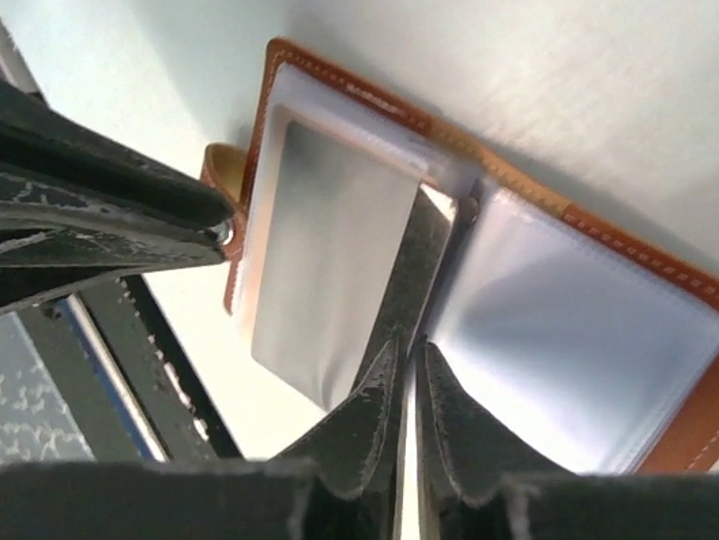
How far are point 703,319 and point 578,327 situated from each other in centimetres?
2.7

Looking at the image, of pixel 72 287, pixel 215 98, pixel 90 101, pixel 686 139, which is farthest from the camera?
pixel 90 101

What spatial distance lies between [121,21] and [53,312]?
6.74 inches

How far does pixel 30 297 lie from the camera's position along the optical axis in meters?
0.163

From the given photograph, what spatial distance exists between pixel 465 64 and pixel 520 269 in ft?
0.171

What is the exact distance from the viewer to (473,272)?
14.8cm

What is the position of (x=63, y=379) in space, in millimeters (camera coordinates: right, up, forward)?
(-165, -62, 345)

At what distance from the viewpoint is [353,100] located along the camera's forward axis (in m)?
0.165

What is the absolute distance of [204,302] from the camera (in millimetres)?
245

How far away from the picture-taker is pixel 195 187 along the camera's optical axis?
154 millimetres

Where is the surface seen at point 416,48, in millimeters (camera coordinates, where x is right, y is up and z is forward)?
(15, 57, 152)

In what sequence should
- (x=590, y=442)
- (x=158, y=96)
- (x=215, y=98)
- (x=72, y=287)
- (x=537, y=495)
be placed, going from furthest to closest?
(x=158, y=96)
(x=215, y=98)
(x=72, y=287)
(x=590, y=442)
(x=537, y=495)

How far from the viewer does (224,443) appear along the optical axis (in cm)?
26.7

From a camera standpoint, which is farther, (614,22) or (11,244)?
(11,244)

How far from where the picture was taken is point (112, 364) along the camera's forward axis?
310mm

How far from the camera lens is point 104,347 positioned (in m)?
0.311

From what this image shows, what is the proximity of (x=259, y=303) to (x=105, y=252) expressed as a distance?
2.09 inches

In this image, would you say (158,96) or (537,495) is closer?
(537,495)

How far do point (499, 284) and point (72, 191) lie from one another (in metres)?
0.101

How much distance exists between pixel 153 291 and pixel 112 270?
0.356 feet

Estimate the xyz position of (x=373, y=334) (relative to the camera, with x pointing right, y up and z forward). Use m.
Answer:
(0.005, -0.018, 0.167)

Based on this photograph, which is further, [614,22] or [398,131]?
[398,131]

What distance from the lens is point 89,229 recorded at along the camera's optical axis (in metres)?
0.142
